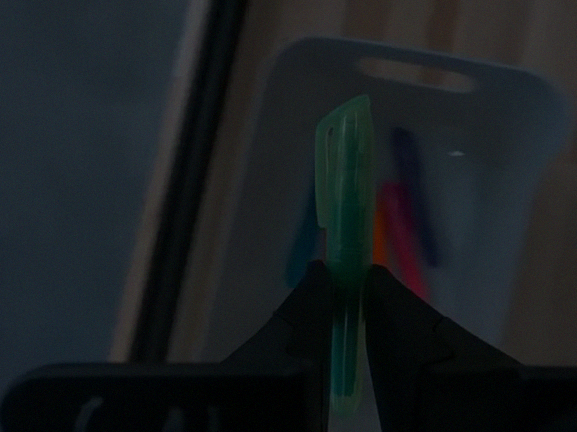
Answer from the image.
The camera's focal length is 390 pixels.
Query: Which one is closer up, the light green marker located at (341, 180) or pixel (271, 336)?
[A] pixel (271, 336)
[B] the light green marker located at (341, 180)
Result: [A]
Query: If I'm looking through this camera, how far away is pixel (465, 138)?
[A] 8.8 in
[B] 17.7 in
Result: [A]
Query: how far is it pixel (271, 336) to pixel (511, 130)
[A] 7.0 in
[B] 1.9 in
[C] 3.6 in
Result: [A]
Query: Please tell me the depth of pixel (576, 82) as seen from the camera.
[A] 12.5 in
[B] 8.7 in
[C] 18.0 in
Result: [B]
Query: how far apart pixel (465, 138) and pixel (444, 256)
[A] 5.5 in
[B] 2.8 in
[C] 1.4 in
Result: [B]
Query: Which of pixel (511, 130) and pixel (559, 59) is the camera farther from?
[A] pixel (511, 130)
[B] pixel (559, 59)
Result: [B]
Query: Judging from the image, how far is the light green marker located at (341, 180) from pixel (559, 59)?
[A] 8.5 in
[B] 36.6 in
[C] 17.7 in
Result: [A]
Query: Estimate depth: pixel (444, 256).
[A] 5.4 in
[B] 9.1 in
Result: [B]
